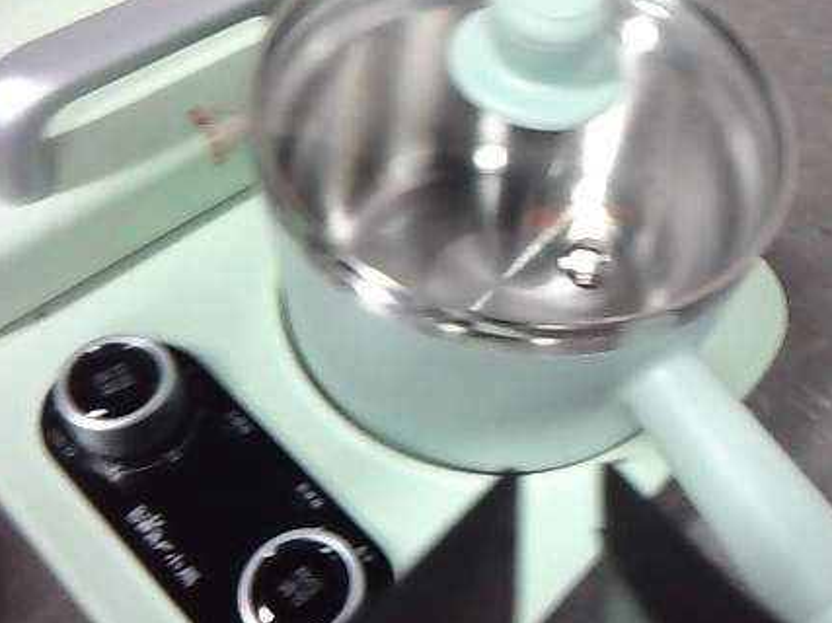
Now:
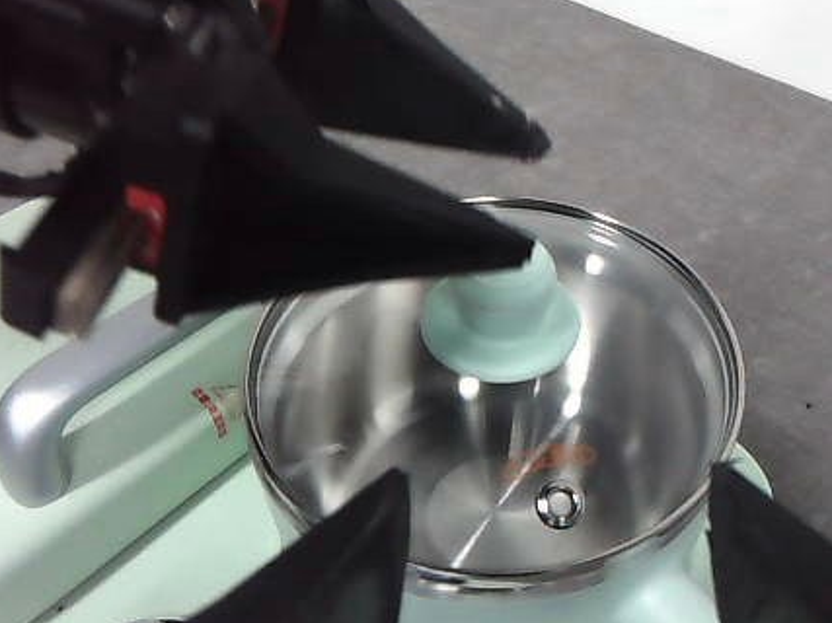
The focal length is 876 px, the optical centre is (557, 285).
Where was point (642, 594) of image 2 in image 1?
[653, 371]
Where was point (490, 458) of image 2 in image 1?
[501, 231]
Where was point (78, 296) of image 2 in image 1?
moved
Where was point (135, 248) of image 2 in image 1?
moved
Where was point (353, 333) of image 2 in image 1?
[369, 71]
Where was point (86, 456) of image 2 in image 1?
[71, 162]
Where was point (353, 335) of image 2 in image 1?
[369, 73]
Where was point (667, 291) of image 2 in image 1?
[720, 67]
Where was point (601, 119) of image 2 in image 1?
out of view
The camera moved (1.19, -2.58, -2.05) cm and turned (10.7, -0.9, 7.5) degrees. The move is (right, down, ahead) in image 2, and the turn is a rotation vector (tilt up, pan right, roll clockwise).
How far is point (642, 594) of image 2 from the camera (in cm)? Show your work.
In image 1: (653, 371)
Lens distortion: small
With the camera's turn undone = (653, 371) rotated by (-10.7, 0.9, -7.5) degrees = (692, 526)
Shift in y = 526 - 594 = -68 px
Pixels from centre = 526 - 285 = 241 px
Depth = (focal length * move down - pixels from centre * move ahead) / shift = (876 * (-2.58) - 241 * (-2.05)) / (-68) = (-2260.08 - (-494.05)) / (-68) = -1766.03 / (-68) = 26.0 cm
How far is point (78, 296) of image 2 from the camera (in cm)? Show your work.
In image 1: it moved, so can't triangulate
Depth by eye ≈ 17.8 cm
